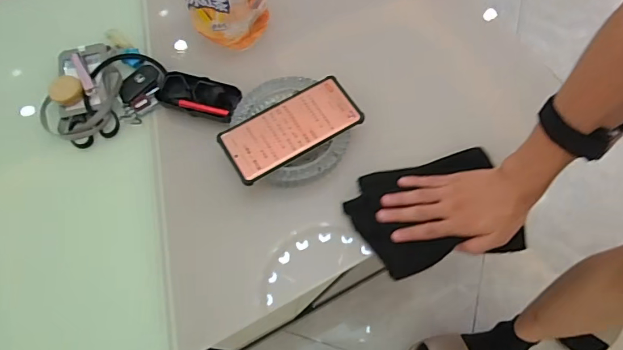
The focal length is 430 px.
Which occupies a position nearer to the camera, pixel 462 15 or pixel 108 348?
pixel 108 348

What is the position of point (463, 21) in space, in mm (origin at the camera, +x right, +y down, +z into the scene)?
(460, -465, 1293)

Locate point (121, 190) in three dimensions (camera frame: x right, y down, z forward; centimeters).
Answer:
(-30.6, 2.4, 68.8)

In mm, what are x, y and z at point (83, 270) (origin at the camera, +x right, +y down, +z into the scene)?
(-345, 145, 647)

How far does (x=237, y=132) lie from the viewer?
0.520m

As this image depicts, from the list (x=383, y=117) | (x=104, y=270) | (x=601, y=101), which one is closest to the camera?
(x=601, y=101)

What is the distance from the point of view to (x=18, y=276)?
0.621 m

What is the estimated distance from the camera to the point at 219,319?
490 mm

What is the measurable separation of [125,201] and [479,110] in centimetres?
107.4

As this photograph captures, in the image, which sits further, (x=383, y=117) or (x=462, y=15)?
(x=383, y=117)

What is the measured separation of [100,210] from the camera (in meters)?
0.677

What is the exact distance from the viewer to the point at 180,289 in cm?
50.0

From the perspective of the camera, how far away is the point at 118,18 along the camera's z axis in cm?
83.0

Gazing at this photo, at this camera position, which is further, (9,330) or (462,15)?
(462,15)

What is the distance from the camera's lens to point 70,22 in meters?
0.799

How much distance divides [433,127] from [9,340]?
119.7 centimetres

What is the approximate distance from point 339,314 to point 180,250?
1.626 feet

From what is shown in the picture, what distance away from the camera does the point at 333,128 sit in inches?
20.46

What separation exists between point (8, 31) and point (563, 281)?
3.316 ft

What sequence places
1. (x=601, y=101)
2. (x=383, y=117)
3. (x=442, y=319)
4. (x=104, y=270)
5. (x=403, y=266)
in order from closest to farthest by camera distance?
1. (x=601, y=101)
2. (x=403, y=266)
3. (x=104, y=270)
4. (x=442, y=319)
5. (x=383, y=117)

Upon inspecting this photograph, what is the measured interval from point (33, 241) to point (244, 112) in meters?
0.391

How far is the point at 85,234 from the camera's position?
2.184ft

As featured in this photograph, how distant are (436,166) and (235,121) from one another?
0.843 feet
